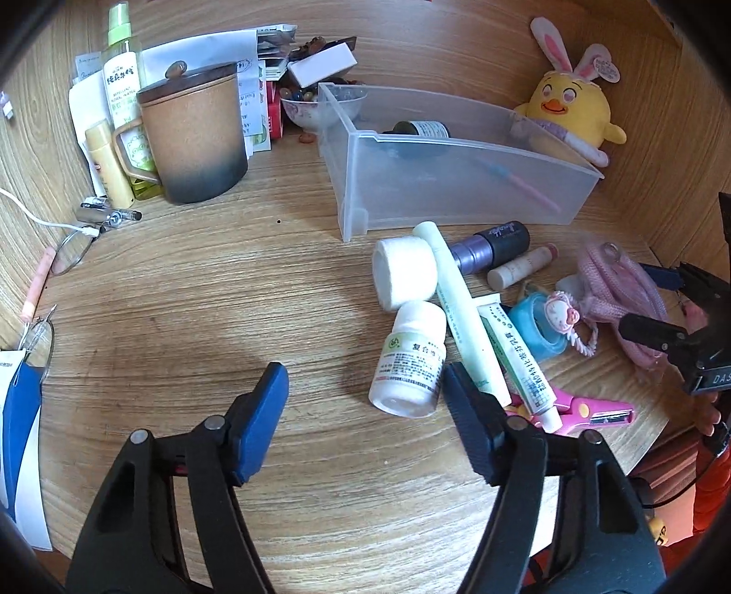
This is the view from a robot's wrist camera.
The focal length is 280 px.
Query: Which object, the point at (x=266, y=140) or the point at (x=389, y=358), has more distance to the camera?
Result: point at (x=266, y=140)
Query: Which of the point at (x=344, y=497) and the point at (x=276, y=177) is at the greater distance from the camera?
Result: point at (x=276, y=177)
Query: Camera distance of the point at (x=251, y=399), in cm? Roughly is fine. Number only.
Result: 8
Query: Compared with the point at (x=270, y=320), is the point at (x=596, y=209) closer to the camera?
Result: nope
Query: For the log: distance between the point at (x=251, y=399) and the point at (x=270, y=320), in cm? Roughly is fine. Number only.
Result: 7
